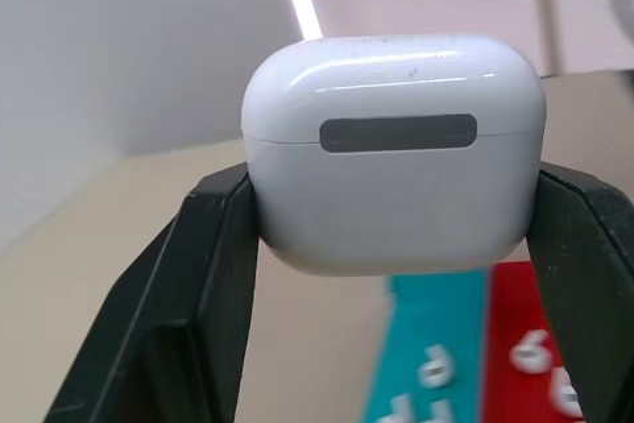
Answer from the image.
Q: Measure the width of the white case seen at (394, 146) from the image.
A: 4.9 centimeters.
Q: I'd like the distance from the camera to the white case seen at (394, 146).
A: 8.5 centimeters.
